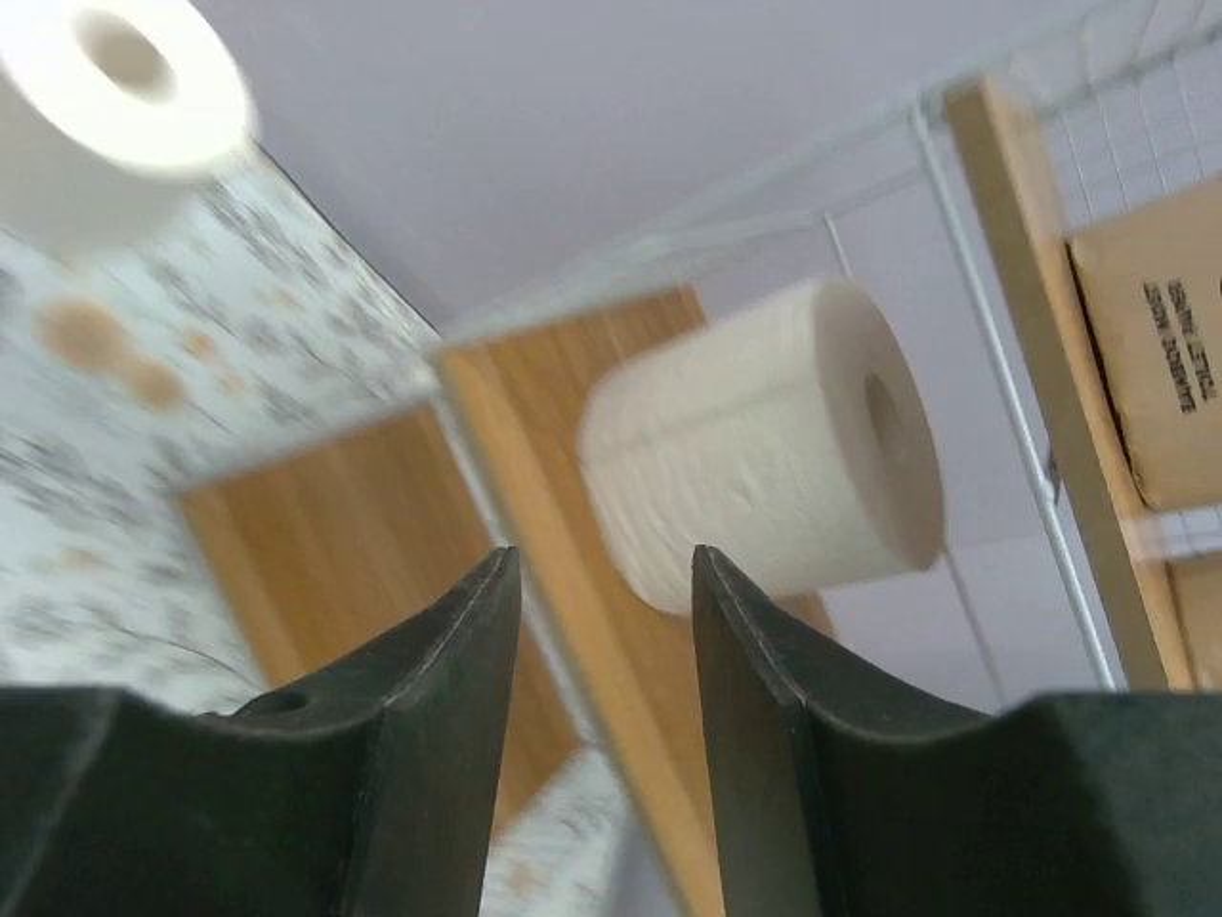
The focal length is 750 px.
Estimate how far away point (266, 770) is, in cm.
4.5
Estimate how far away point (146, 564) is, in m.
0.388
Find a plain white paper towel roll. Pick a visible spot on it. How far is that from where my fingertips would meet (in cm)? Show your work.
Where the fingertips would meet: at (604, 563), depth ≈ 14.9 cm
Plain white paper towel roll: at (766, 438), depth ≈ 23.9 cm
Ahead = object depth - fingertip depth = 23.9 - 14.9 = 9.0 cm
Right of the fingertips ≈ 5.1 cm
Down from the fingertips ≈ -2.8 cm
Total distance = sqrt(ahead^2 + right^2 + down^2) = sqrt(9.0^2 + 5.1^2 + (-2.8)^2) = 10.7 cm
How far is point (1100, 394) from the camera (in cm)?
21.2
